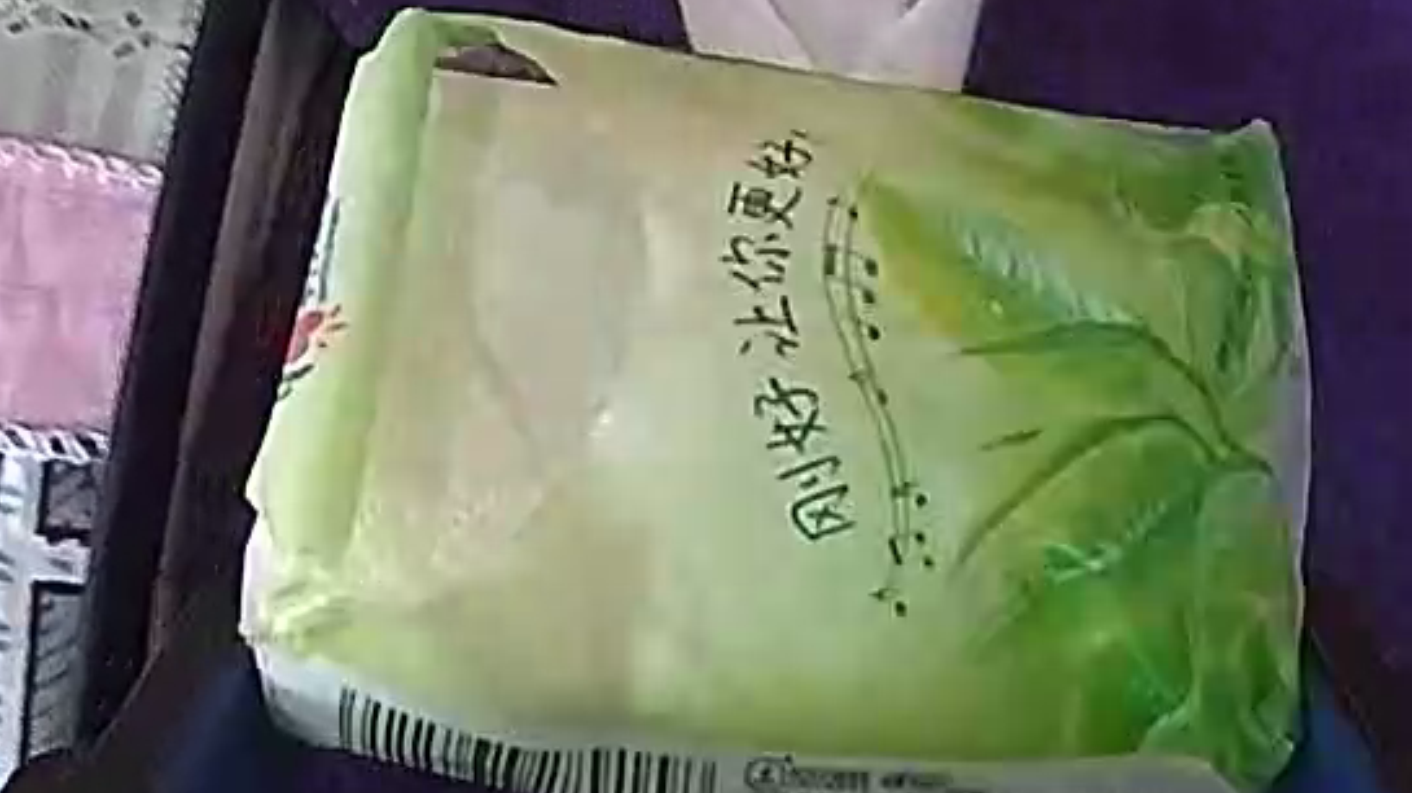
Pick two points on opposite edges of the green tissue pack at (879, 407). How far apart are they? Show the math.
Physical span: about 7.1 cm
Opposite edges: (281, 386), (1306, 422)
Span in pixels = sqrt((1306 - 281)^2 + (422 - 386)^2) = 1026 px
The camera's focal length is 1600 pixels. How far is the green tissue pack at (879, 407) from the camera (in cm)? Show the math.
Depth = focal length * physical span / span in pixels = 1600 * 7.1 / 1026 = 11.1 cm
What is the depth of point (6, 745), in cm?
14.9
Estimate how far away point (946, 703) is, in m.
0.096
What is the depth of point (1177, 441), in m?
0.104
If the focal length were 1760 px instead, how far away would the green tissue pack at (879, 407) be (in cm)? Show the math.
Depth = focal length * physical span / span in pixels = 1760 * 7.1 / 1026 = 12.2 cm
